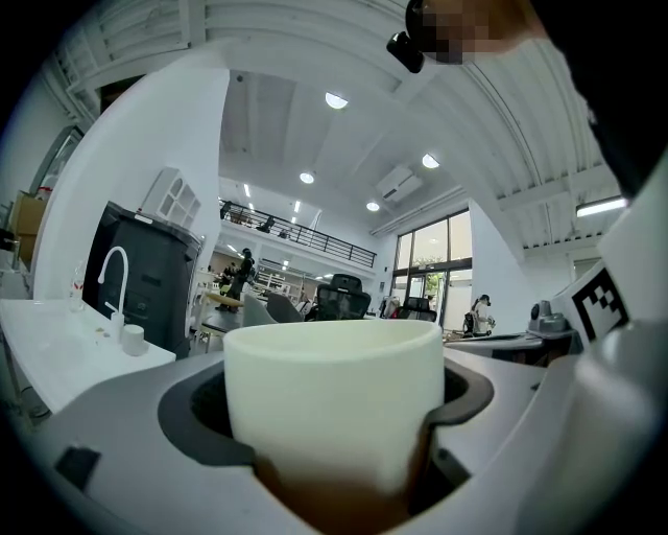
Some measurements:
Operator: I want to know how far point (x=323, y=242) is from the camera. Roughly is fine.
Robot: 6.5 meters
Operator: Camera distance of point (x=302, y=154)? Roughly is fine.
Robot: 5.0 meters
Operator: What is the depth value of point (x=288, y=124)? Roughly is fine.
Robot: 4.0 meters
Operator: I'd like the distance from the camera to point (x=244, y=266). Roughly is fine.
Robot: 3.1 meters
Operator: What's the distance from my viewpoint to point (x=302, y=255)? Roughly is fine.
Robot: 6.1 meters
Operator: What's the camera's distance to point (x=223, y=184)? Roughly is fine.
Robot: 5.7 meters
Operator: Say the depth of point (x=402, y=271). Roughly is fine.
Robot: 5.8 meters
Operator: How far is point (x=223, y=184) to point (x=302, y=154)? Roughly is fine.
Robot: 3.9 meters
